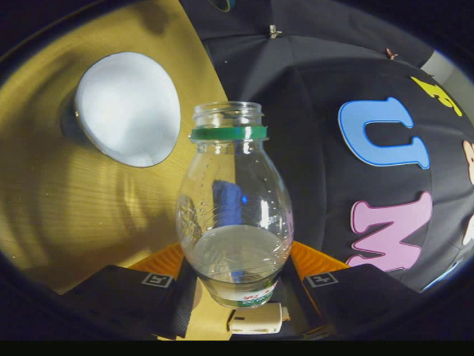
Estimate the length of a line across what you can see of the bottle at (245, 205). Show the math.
Actual size: about 6.0 cm
Edges: (177, 205), (291, 205)
Size in pixels = 291 - 177 = 114 px
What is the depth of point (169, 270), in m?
0.09
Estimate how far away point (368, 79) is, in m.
0.49
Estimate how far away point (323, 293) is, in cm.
6.3
